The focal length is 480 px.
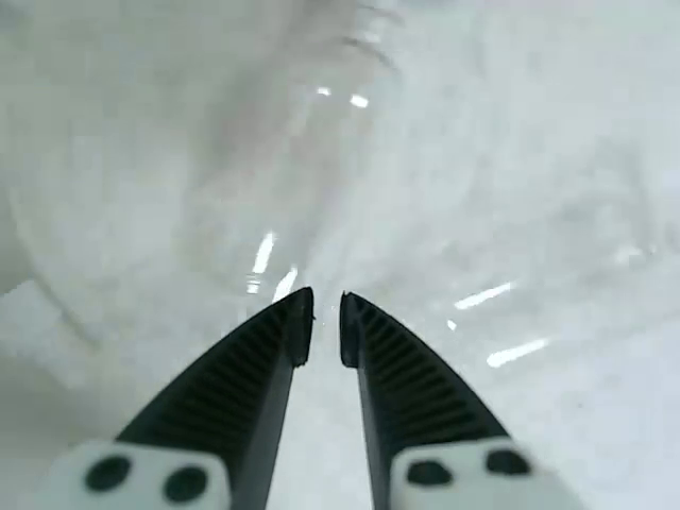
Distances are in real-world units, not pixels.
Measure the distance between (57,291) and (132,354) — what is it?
35mm

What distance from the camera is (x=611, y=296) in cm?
18.6

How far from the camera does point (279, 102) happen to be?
0.165 meters

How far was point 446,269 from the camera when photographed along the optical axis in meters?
0.181

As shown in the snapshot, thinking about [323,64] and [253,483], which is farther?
[323,64]

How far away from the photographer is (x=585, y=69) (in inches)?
6.62

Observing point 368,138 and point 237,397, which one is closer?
point 237,397

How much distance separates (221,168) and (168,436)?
4.22 inches

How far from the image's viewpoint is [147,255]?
0.573ft

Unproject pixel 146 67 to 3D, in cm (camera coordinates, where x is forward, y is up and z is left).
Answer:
(16.1, 6.3, 6.8)

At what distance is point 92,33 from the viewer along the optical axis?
158 millimetres

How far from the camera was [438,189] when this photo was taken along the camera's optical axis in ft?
0.571

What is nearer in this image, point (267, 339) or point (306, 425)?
point (267, 339)

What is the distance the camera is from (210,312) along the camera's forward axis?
7.10 inches

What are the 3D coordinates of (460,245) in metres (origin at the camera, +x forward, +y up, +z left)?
(0.179, 0.003, -0.041)

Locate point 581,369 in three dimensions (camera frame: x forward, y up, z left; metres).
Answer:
(0.192, -0.045, -0.092)

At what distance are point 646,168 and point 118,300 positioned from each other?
0.657 ft

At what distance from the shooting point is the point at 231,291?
7.05 inches

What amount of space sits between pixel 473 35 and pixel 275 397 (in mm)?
134

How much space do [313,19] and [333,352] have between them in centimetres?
11.9

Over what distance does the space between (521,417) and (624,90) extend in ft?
0.424
